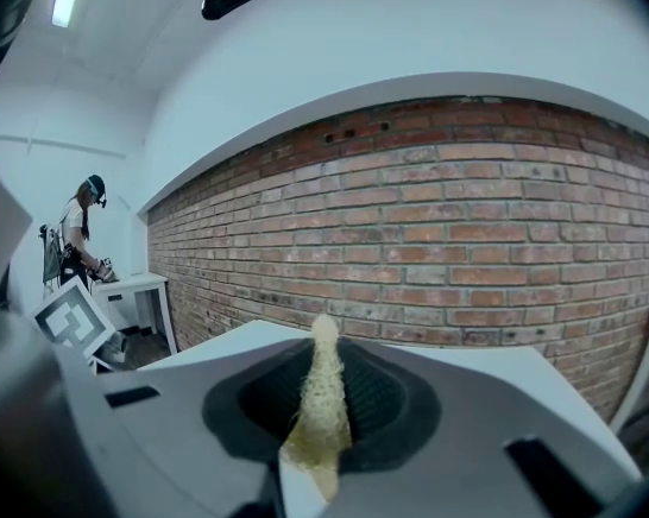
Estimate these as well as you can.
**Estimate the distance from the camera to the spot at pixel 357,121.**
50.1 centimeters

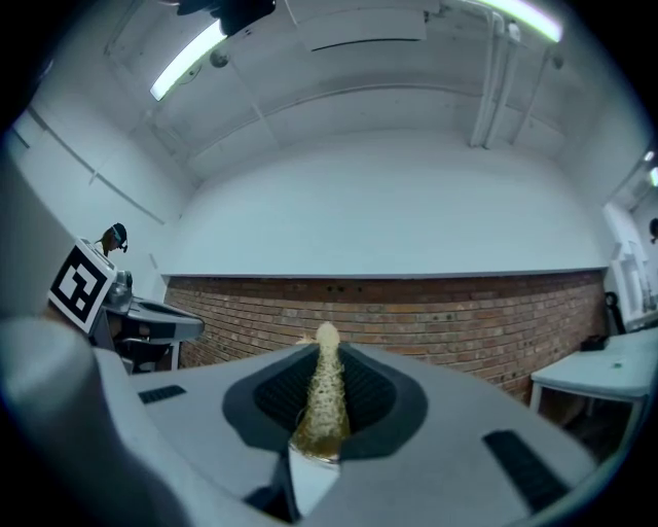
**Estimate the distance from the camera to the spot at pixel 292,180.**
127.1 centimeters

